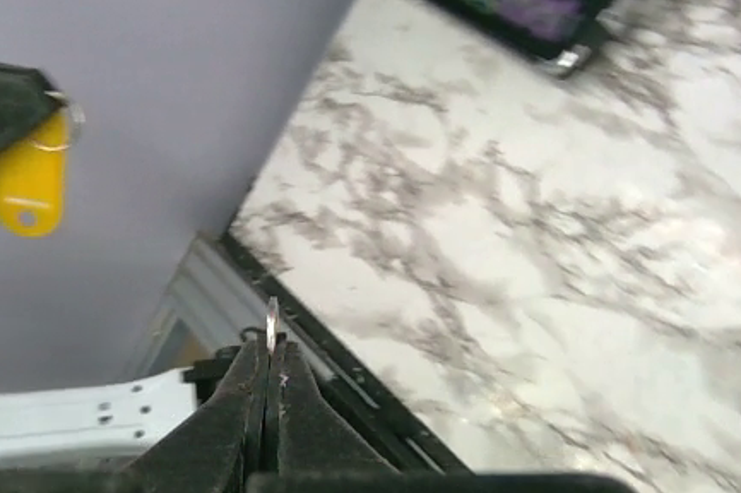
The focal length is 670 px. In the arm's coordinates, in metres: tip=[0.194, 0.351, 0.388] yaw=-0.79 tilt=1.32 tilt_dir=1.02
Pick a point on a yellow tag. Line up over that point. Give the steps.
Yellow tag: at (29, 172)
Where the gripper would land: (710, 457)
Offset right in the picture ≈ -0.081 m
Offset up in the picture ≈ 0.068 m
Picture right, in the arm's axes = (cos(yaw), sin(yaw)) = (cos(-0.79), sin(-0.79)) = (0.704, -0.710)
Picture up, in the arm's axes = (-sin(yaw), cos(yaw)) = (0.710, 0.704)
Move = offset right · picture right + offset up · picture up = -0.081 · (0.704, -0.710) + 0.068 · (0.710, 0.704) = (-0.009, 0.105) m
New position = tip + move = (0.194, 0.351) + (-0.009, 0.105) = (0.185, 0.456) m
Length of the move = √((-0.009)² + 0.105²) = 0.105 m
Lined up before moving (within 0.02 m)? 0.105 ≥ 0.02, so no
